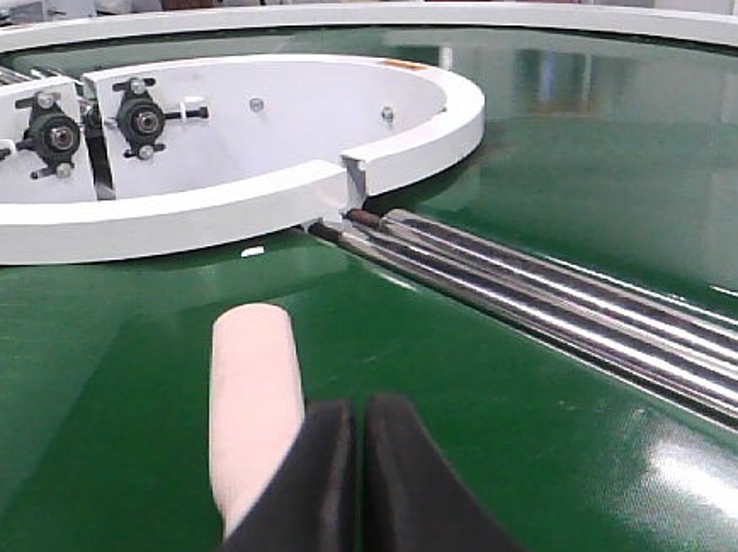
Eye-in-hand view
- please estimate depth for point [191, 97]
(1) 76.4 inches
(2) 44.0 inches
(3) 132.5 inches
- 2
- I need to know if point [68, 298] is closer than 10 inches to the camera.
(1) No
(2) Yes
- 1
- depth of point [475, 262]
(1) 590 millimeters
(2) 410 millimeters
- 1
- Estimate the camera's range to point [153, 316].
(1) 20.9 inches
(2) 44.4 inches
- 1
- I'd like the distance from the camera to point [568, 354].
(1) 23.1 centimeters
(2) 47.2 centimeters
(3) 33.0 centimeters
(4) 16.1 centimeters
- 2
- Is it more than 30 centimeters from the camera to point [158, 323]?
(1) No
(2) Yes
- 2
